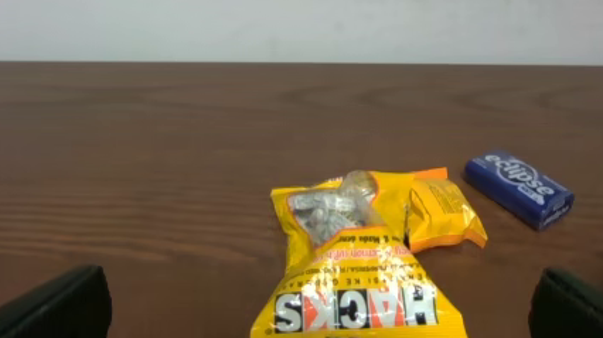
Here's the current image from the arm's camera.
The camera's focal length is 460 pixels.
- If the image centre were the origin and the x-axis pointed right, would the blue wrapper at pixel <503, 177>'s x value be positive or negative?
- Positive
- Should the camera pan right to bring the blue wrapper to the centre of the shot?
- Yes
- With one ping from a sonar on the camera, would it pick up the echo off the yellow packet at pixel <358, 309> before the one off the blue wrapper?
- Yes
